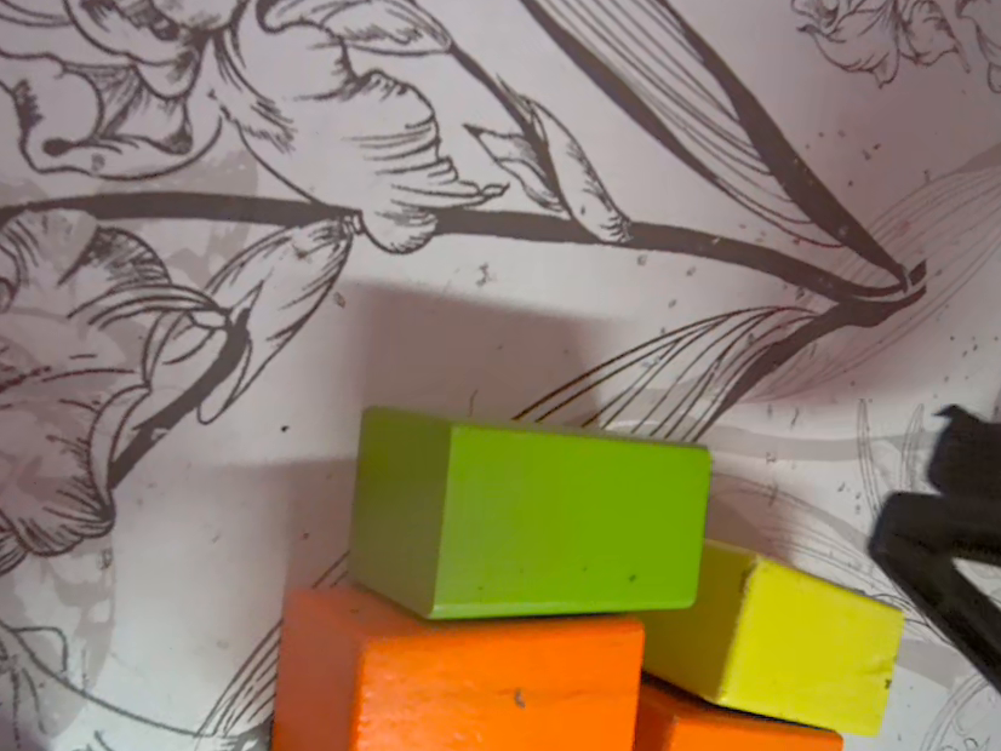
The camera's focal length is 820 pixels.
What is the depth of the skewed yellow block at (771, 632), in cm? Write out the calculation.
True size ~ 3.0 cm
Opposite edges: (745, 713), (793, 569)
Size in the image = sqrt((793 - 745)**2 + (713 - 569)**2) = 152 px
Depth = focal length * true size / size in the image = 820 * 3.0 / 152 = 16.2 cm
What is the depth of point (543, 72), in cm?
16.7
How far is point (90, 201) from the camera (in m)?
0.13
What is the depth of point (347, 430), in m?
0.15
